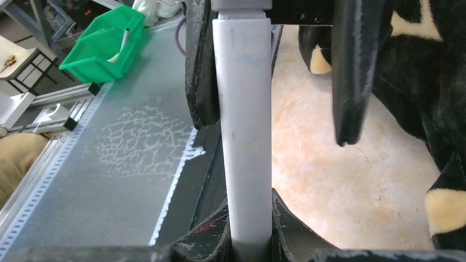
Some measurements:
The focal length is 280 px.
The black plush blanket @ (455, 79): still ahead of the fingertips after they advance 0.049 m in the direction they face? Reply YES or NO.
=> YES.
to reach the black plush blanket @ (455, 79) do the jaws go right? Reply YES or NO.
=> YES.
